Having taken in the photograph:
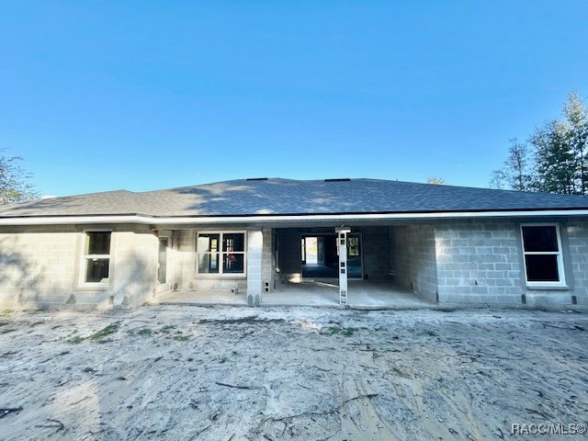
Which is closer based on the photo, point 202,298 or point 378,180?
point 202,298

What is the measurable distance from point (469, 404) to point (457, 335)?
2.41 metres

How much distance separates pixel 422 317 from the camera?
19.4 feet

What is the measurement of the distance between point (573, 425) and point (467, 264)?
493 centimetres

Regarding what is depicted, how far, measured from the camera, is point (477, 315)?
236 inches

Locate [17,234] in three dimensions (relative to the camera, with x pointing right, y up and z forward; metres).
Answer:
(-8.51, -0.44, 7.33)

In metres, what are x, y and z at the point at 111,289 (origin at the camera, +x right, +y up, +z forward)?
(-5.21, -1.98, 6.79)

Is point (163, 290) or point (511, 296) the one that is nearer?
point (511, 296)

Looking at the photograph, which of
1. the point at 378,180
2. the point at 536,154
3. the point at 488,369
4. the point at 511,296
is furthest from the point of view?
the point at 536,154

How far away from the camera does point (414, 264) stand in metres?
8.44

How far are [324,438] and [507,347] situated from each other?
159 inches

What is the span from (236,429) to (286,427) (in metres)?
0.49

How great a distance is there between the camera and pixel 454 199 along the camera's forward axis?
7.36m

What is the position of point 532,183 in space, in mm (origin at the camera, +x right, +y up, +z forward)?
(21824, 3406, 21766)

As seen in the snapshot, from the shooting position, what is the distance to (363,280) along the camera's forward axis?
11250 millimetres

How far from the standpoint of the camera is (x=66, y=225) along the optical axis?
722 cm

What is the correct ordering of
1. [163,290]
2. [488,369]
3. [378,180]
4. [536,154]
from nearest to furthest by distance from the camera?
[488,369]
[163,290]
[378,180]
[536,154]

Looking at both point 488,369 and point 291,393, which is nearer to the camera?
point 291,393

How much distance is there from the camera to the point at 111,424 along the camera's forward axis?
2.42m

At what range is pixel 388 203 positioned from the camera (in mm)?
7324

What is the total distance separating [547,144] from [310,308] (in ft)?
84.5

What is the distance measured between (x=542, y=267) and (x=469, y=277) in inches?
83.8

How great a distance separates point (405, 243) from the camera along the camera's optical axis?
30.5 ft
